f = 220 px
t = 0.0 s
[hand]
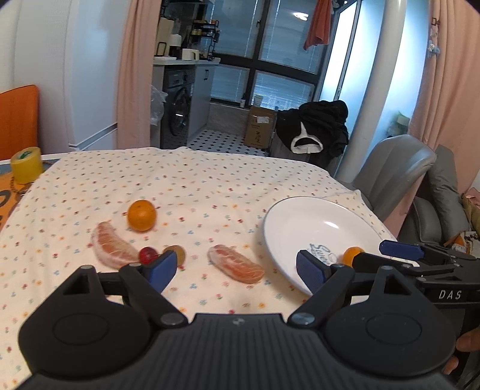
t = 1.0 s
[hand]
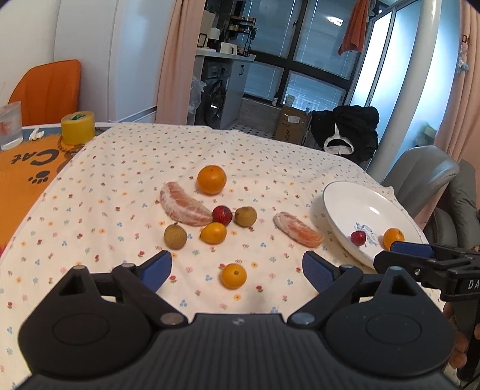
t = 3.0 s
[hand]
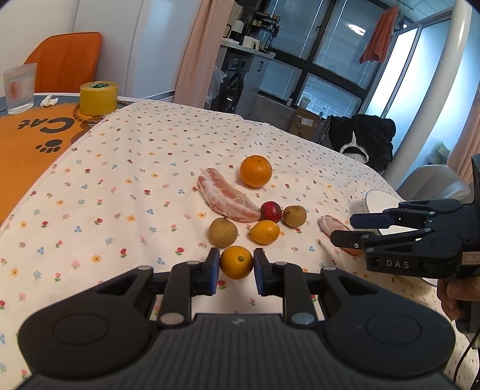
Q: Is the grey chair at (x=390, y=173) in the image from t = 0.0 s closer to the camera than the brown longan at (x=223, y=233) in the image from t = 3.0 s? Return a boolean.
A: false
